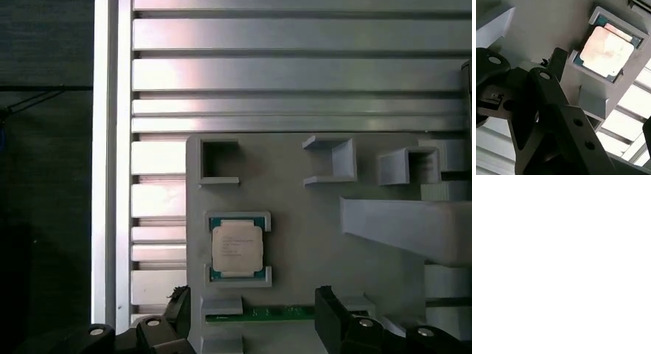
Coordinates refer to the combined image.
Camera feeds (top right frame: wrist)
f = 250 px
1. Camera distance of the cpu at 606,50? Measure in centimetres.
It's about 23.6 cm away.
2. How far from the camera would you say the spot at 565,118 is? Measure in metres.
About 0.084 m from the camera.
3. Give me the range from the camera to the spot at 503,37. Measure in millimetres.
264 mm or so.
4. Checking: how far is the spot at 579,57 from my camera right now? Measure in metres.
0.246 m or so.
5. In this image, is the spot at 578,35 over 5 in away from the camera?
Yep.
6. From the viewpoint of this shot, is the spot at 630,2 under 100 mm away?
Nope.
